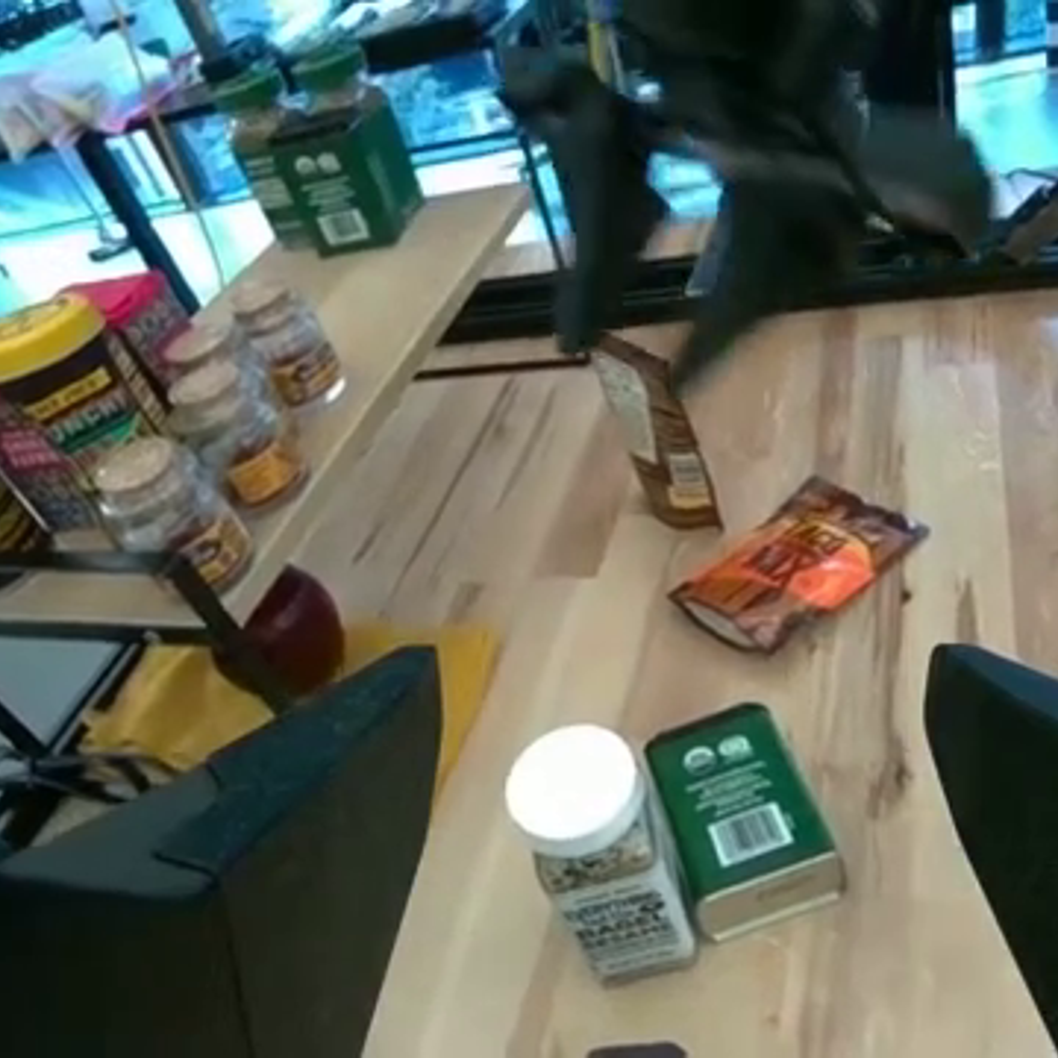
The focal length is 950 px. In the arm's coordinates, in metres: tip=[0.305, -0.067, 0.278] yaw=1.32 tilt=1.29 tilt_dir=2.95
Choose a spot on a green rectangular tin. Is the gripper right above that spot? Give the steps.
Green rectangular tin: at (762, 865)
Where the gripper would land: below the image
Error right in the image ~ 0.003 m
Error up in the image ~ 0.137 m
Image right, in the arm's axes = (cos(yaw), sin(yaw)) = (cos(1.32), sin(1.32)) = (0.248, 0.969)
Image up, in the arm's axes = (-sin(yaw), cos(yaw)) = (-0.969, 0.248)
Move = error right * image right + error up * image up = 0.003 * (0.248, 0.969) + 0.137 * (-0.969, 0.248) = (-0.132, 0.037) m
New position = tip + move = (0.305, -0.067) + (-0.132, 0.037) = (0.173, -0.030) m
Length of the move = sqrt((-0.132)**2 + 0.037**2) = 0.137 m
Lined up (within 0.02 m)? 0.137 >= 0.02, so no
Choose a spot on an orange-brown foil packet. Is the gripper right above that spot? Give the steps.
Orange-brown foil packet: at (815, 556)
Where the gripper would land: below the image
Error right in the image ~ 0.058 m
Error up in the image ~ 0.319 m
Image right, in the arm's axes = (cos(yaw), sin(yaw)) = (cos(1.32), sin(1.32)) = (0.248, 0.969)
Image up, in the arm's axes = (-sin(yaw), cos(yaw)) = (-0.969, 0.248)
Move = error right * image right + error up * image up = 0.058 * (0.248, 0.969) + 0.319 * (-0.969, 0.248) = (-0.295, 0.135) m
New position = tip + move = (0.305, -0.067) + (-0.295, 0.135) = (0.010, 0.068) m
Length of the move = sqrt((-0.295)**2 + 0.135**2) = 0.324 m
Lined up (within 0.02 m)? 0.324 >= 0.02, so no
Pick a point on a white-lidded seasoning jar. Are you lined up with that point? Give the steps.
White-lidded seasoning jar: at (586, 812)
Where the gripper would land: below the image
Error right in the image ~ -0.049 m
Error up in the image ~ 0.118 m
Image right, in the arm's axes = (cos(yaw), sin(yaw)) = (cos(1.32), sin(1.32)) = (0.248, 0.969)
Image up, in the arm's axes = (-sin(yaw), cos(yaw)) = (-0.969, 0.248)
Move = error right * image right + error up * image up = -0.049 * (0.248, 0.969) + 0.118 * (-0.969, 0.248) = (-0.126, -0.018) m
New position = tip + move = (0.305, -0.067) + (-0.126, -0.018) = (0.179, -0.085) m
Length of the move = sqrt((-0.126)**2 + (-0.018)**2) = 0.127 m
Lined up (within 0.02 m)? 0.127 >= 0.02, so no
